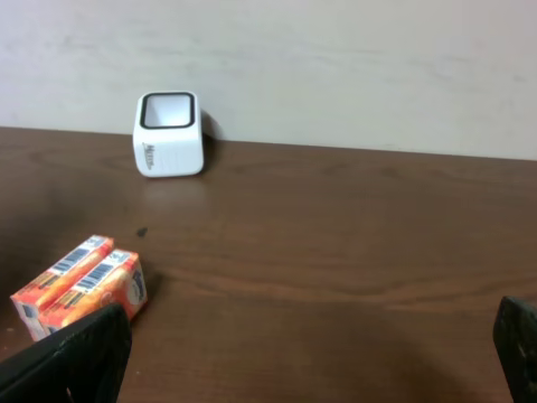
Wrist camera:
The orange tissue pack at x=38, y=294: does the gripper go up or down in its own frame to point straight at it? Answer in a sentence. To aim directly at the orange tissue pack at x=38, y=294, the end effector must shift, in its own frame, down.
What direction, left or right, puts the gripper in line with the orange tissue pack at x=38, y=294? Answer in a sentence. Relative to the gripper, the orange tissue pack at x=38, y=294 is on the left.
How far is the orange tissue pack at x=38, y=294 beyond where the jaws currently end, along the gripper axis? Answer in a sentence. The approach depth from the fingertips to the orange tissue pack at x=38, y=294 is about 4.8 in.
